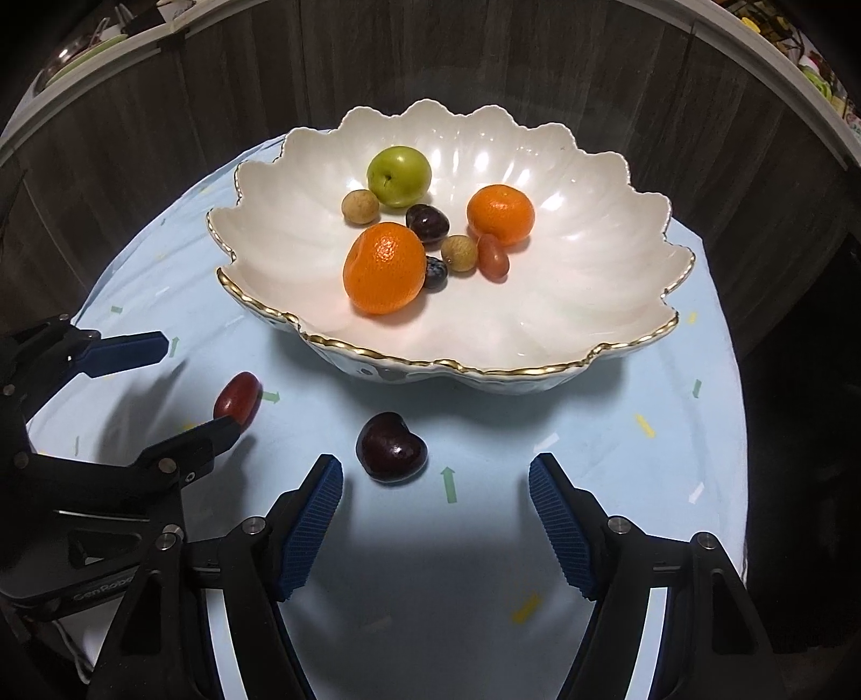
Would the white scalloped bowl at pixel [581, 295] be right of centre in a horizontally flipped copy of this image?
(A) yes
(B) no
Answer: B
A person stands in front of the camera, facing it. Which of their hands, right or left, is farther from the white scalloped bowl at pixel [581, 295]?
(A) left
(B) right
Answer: B
